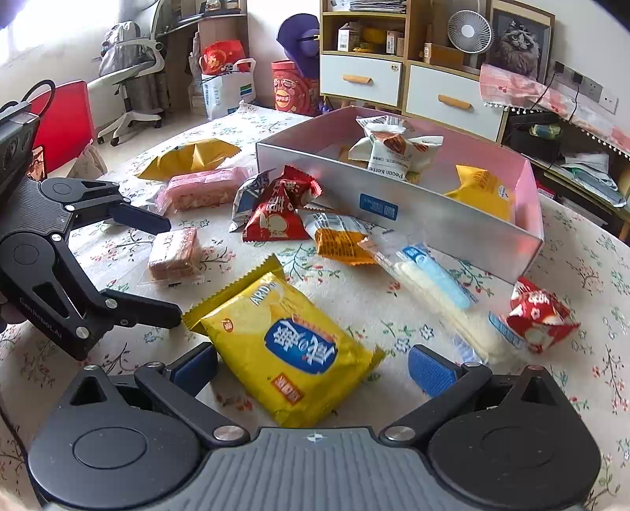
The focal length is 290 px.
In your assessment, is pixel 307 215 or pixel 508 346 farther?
pixel 307 215

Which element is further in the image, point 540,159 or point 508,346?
point 540,159

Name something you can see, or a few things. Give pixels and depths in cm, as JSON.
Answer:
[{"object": "yellow cracker bag", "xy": [287, 345], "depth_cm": 13.1}, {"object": "wafer pack", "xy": [173, 252], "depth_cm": 18.8}, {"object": "small red packet", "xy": [537, 318], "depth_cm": 13.1}, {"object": "long white-blue pack", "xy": [432, 291], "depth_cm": 15.3}]

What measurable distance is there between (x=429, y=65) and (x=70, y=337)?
114.0 centimetres

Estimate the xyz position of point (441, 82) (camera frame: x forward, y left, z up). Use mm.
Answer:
(781, -436, 682)

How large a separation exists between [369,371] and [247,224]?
14.9cm

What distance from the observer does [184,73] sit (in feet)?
5.251

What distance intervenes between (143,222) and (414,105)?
41.15 inches

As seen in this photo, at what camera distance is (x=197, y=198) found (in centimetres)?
25.5

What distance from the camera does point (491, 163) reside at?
29.8 centimetres

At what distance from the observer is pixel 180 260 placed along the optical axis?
183 millimetres

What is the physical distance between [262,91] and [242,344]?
6.138 ft

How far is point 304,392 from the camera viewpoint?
0.118m

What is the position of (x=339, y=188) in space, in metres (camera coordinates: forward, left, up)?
(0.227, -0.018, 0.072)

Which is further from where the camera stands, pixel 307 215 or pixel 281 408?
pixel 307 215

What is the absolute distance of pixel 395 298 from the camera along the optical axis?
0.591ft

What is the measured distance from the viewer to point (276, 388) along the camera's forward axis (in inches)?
4.66

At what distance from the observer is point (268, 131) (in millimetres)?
414
